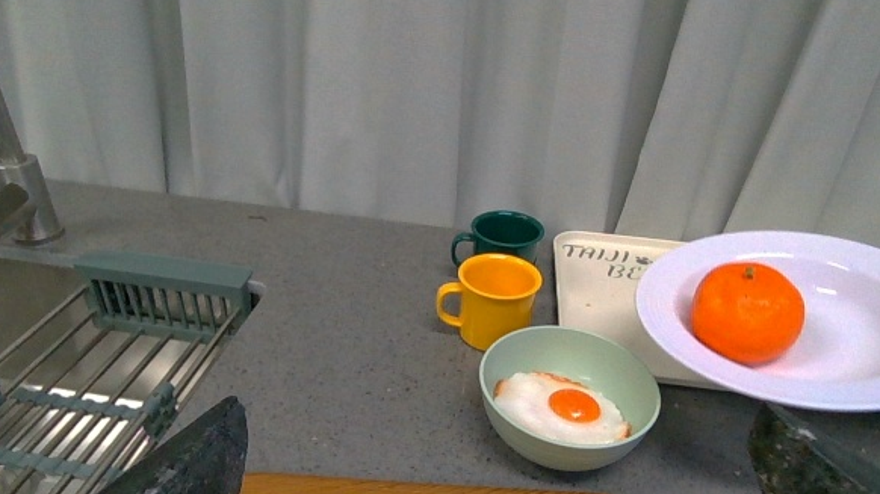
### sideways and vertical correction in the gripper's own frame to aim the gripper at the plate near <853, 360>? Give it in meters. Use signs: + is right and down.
(0.295, 0.184)

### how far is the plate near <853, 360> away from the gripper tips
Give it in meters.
0.447

